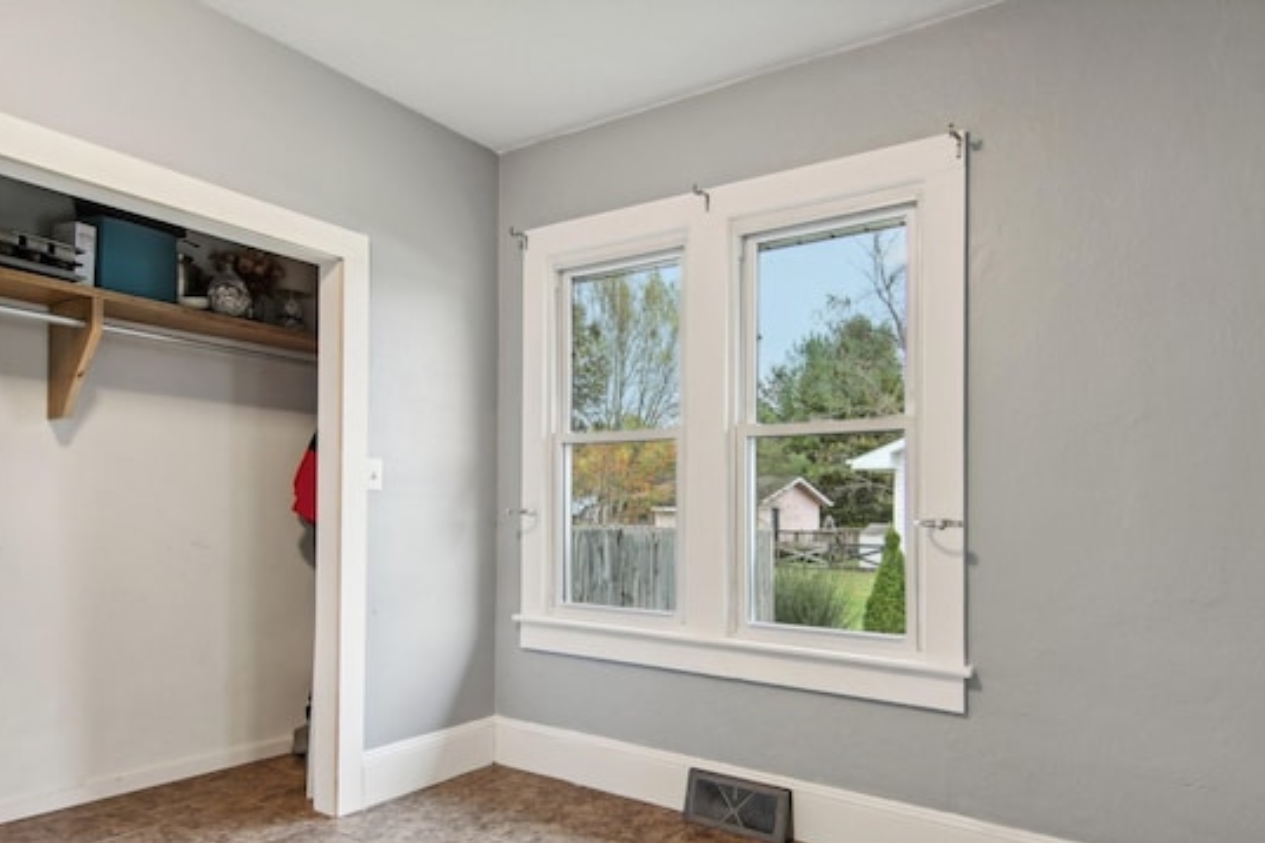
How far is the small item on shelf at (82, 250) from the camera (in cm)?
294.5
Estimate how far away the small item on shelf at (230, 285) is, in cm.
329.9
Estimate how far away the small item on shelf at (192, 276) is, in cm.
333.3
